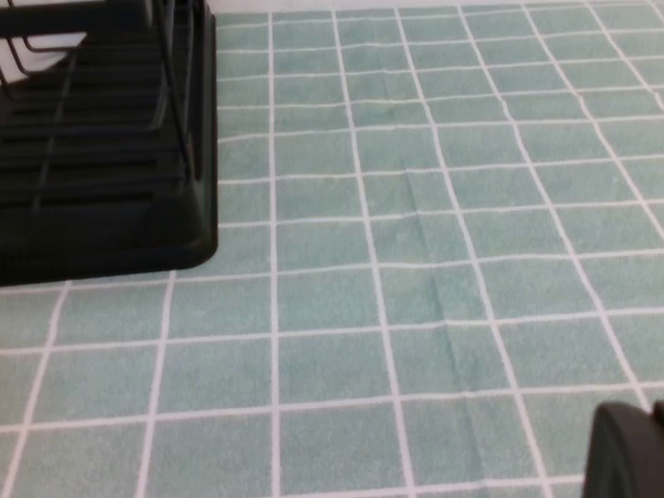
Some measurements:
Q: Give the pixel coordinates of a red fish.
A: Not in the image
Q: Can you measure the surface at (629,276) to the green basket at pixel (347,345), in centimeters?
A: Green basket not found
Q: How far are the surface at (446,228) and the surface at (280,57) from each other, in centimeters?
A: 20.6
